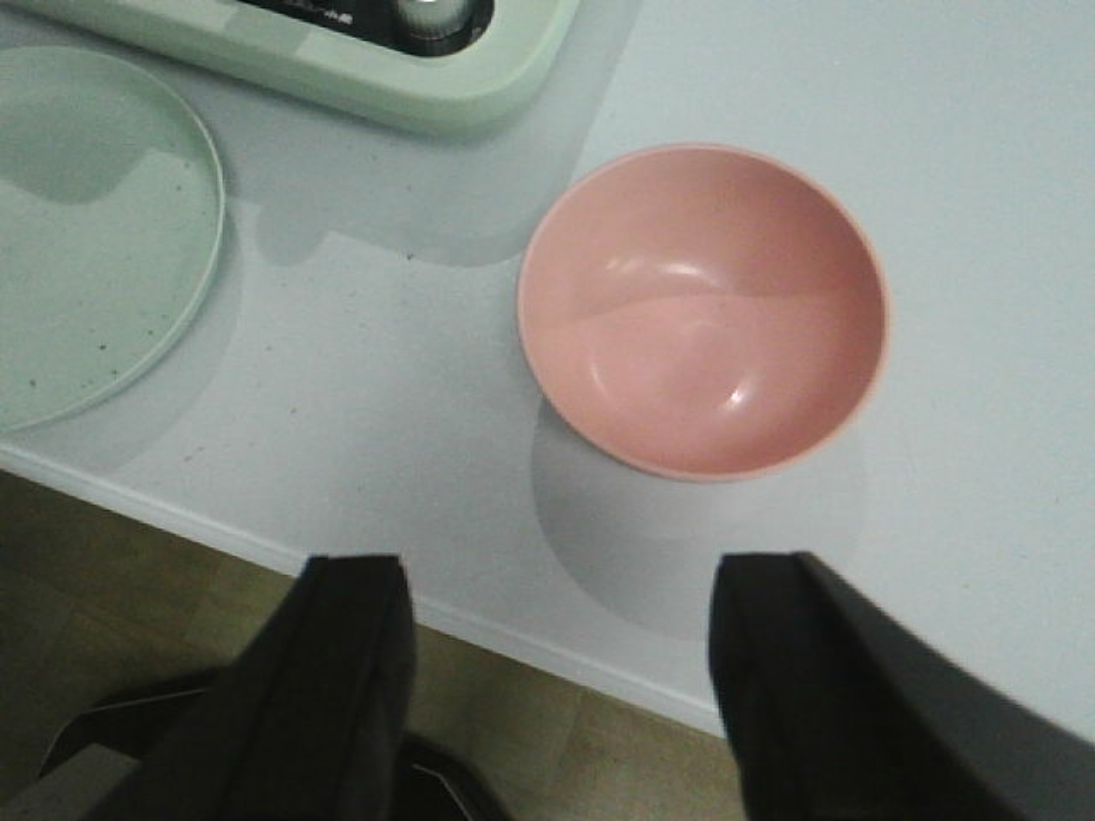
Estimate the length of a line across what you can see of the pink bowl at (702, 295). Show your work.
Actual size ~ 13.7 cm
Edges: (519, 313), (887, 313)
Apparent size = 887 - 519 = 368 px
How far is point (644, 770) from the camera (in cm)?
103.6
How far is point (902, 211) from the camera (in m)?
0.39
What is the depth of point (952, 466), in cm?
34.8
